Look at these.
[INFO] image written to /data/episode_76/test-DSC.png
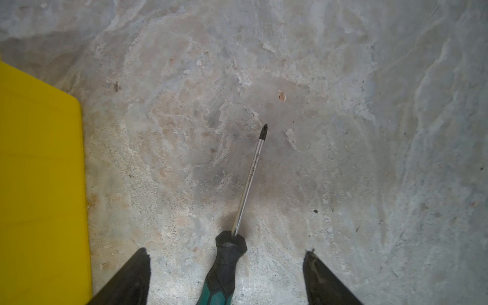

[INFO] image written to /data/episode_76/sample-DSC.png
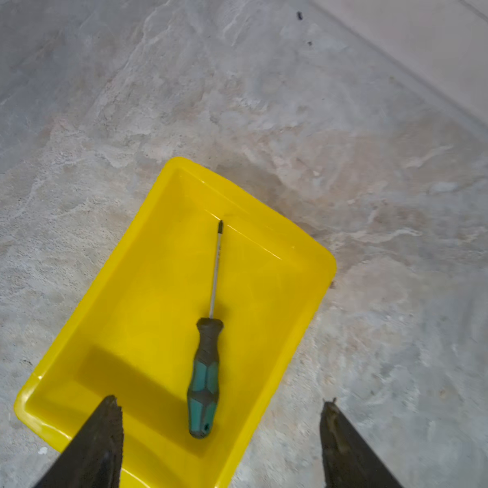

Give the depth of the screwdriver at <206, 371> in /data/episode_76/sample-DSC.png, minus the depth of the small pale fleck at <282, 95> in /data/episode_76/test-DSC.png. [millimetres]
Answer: 103 mm.
